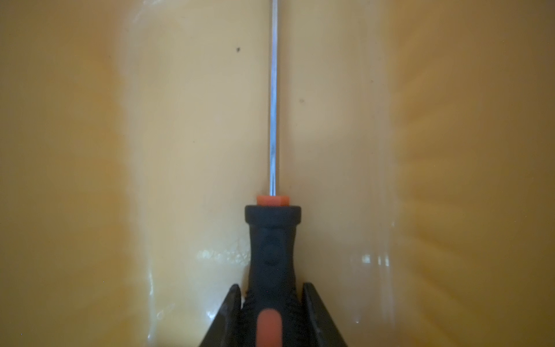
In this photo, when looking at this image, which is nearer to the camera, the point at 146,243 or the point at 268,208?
the point at 268,208

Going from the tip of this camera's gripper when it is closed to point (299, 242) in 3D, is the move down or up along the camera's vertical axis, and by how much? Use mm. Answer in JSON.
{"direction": "up", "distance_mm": 21}

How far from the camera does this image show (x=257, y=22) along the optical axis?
0.101 meters

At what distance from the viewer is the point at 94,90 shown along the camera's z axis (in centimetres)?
9.6

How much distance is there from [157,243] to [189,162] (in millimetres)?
46

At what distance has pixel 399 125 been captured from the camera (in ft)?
0.292

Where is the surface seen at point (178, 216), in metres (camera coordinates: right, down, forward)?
(-0.052, 0.018, 0.108)

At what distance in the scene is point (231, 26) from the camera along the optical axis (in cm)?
10.3

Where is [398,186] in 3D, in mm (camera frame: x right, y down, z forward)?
(59, 2, 91)

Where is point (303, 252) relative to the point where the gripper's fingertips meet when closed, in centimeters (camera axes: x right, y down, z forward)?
(1.7, -1.6, 0.6)

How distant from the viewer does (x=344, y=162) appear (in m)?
0.096

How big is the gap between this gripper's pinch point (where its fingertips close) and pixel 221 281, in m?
0.029

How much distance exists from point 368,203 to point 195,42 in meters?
0.121

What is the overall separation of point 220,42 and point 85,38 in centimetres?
6.2

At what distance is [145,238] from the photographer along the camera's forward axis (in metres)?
0.110

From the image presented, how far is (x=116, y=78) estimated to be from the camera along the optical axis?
10.6 cm

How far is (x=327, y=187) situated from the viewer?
0.098 metres

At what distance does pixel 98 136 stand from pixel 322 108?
4.41 inches

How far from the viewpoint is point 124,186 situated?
0.344 ft

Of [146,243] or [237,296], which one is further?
[146,243]

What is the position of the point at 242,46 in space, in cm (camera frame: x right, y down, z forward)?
(-1.6, -6.7, 10.3)

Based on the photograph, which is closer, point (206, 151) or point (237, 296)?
point (237, 296)

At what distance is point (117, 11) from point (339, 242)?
158mm

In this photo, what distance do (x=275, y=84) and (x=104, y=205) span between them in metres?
0.102

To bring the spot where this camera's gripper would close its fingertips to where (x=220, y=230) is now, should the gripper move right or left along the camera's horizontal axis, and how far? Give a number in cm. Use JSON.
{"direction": "left", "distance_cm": 2.7}
